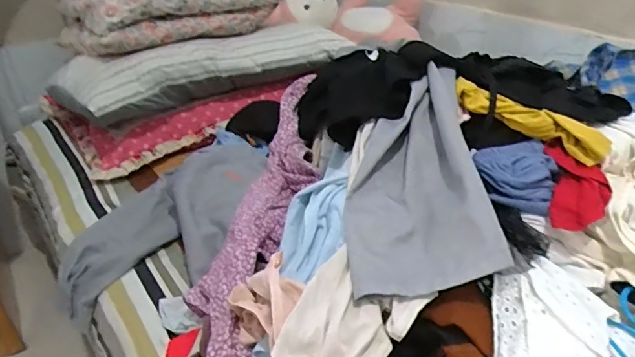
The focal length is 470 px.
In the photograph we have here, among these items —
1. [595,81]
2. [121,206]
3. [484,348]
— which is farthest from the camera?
[595,81]

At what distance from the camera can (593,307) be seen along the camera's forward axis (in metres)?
0.514

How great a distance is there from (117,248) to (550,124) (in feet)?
2.284

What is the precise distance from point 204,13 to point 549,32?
3.093 ft

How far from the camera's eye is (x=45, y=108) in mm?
1108

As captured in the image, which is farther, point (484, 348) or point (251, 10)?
point (251, 10)

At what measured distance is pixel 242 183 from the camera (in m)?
0.788

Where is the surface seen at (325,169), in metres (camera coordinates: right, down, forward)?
(0.013, -0.015, 0.748)

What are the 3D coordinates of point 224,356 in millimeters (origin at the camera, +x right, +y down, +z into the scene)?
(-104, 198, 520)

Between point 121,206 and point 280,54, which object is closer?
point 121,206

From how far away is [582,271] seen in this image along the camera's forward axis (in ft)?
1.886

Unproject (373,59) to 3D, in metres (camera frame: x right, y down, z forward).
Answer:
(0.091, -0.193, 0.757)

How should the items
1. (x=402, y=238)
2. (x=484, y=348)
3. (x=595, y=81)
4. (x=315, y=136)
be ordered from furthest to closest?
(x=595, y=81) → (x=315, y=136) → (x=402, y=238) → (x=484, y=348)

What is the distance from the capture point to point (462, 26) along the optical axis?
4.824 ft

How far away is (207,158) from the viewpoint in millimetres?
780

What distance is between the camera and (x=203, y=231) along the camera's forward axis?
0.707m

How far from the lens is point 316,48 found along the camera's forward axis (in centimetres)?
113.6

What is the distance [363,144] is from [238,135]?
0.426 metres

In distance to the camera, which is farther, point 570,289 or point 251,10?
point 251,10

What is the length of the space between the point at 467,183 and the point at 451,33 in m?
1.095

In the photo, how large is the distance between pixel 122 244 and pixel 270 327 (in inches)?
16.87

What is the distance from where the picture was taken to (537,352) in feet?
1.614

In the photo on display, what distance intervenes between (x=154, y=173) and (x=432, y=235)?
64.3 centimetres
